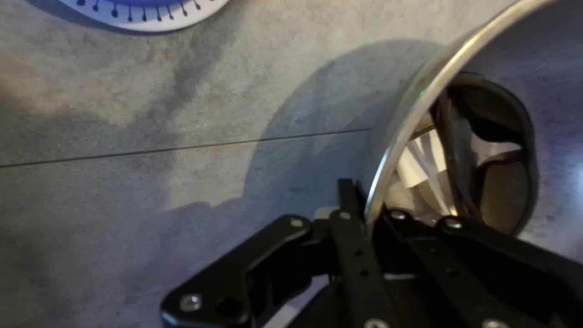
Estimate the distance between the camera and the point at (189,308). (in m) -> That's 0.083 meters.
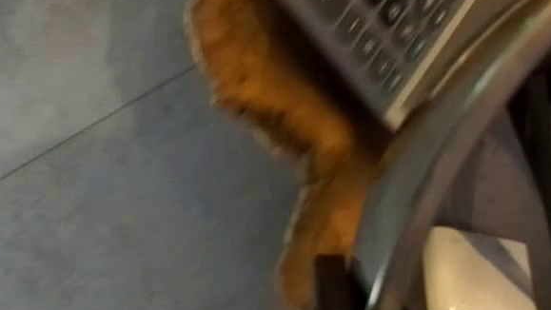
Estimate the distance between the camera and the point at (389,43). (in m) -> That's 0.328 meters.
